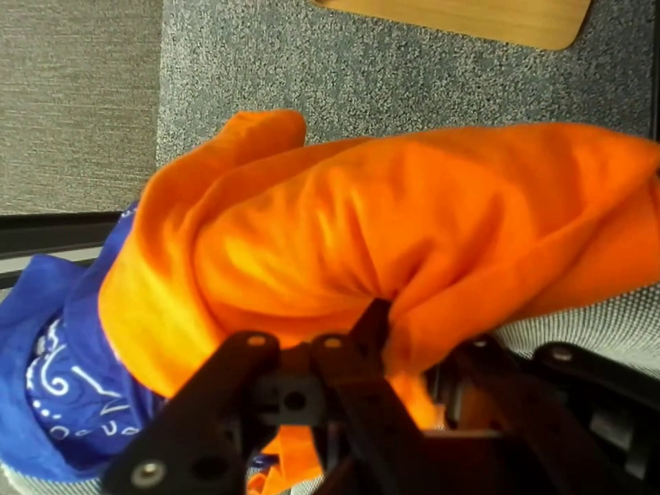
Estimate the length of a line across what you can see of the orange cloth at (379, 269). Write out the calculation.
Physical size ≈ 15.5 cm
Edges: (118, 257), (652, 282)
Size in pixels = √((652 − 118)² + (282 − 257)²) = 535 px
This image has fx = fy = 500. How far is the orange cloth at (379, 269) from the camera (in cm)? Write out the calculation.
Depth = focal length × physical size / size in pixels = 500 × 15.5 / 535 = 14.5 cm
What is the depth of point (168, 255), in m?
0.15
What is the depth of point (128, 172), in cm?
112.9
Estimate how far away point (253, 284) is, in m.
0.14
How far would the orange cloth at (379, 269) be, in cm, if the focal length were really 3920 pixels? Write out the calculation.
Depth = focal length × physical size / size in pixels = 3920 × 15.5 / 535 = 113.6 cm
